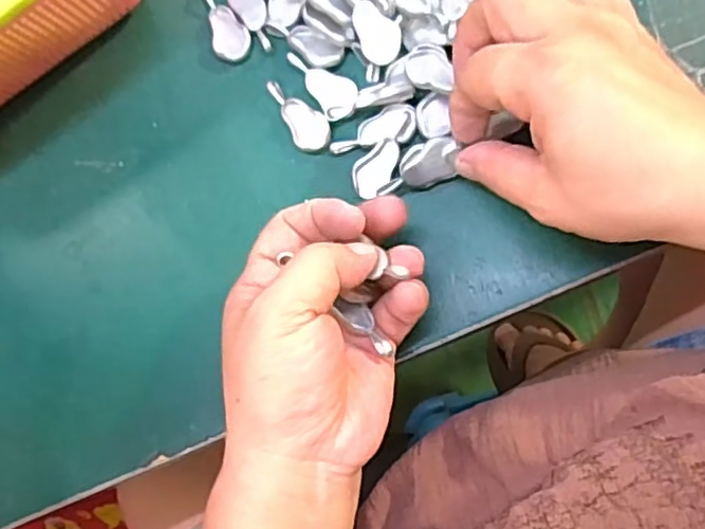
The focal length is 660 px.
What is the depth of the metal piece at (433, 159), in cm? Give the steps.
Opposite edges: (400, 172), (457, 172)
Physical size ≈ 2.5 cm
Size in pixels = 457 - 400 = 57 px
Distance from the camera = focal length · physical size / size in pixels = 660 · 2.5 / 57 = 28.9 cm
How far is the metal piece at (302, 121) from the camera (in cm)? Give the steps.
Opposite edges: (273, 81), (308, 153)
Physical size ≈ 3.8 cm
Size in pixels = √((308 - 273)² + (153 - 81)²) = 80 px
Distance from the camera = focal length · physical size / size in pixels = 660 · 3.8 / 80 = 31.4 cm
